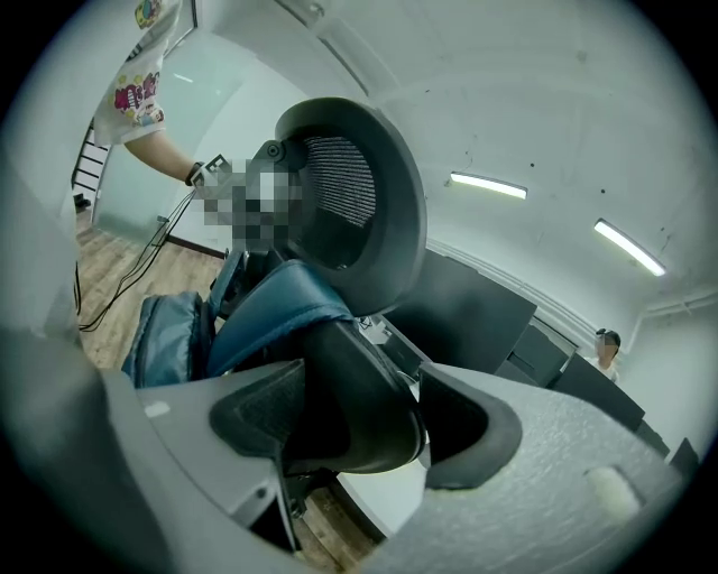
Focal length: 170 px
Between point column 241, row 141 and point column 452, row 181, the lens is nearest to point column 241, row 141.
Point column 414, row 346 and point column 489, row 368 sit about 23 cm from each other.
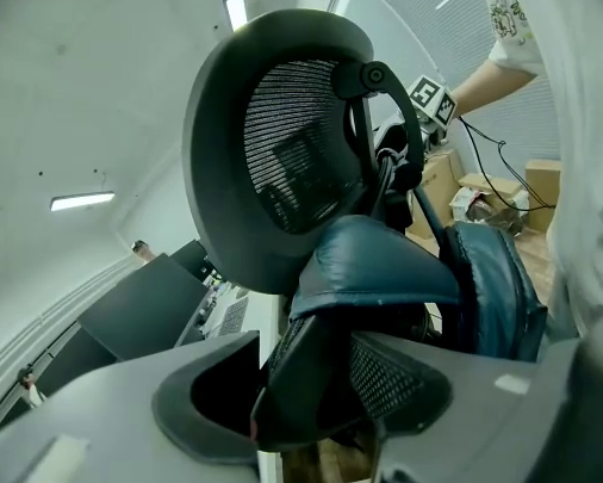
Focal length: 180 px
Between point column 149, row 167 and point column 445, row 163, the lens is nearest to point column 445, row 163.
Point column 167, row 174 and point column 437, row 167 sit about 380 cm from each other.
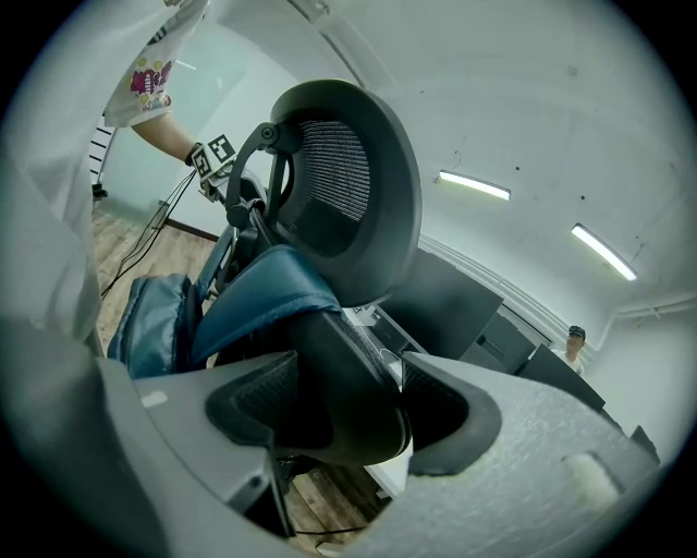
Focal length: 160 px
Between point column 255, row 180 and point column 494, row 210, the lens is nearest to point column 255, row 180.
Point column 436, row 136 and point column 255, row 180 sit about 306 cm from each other.
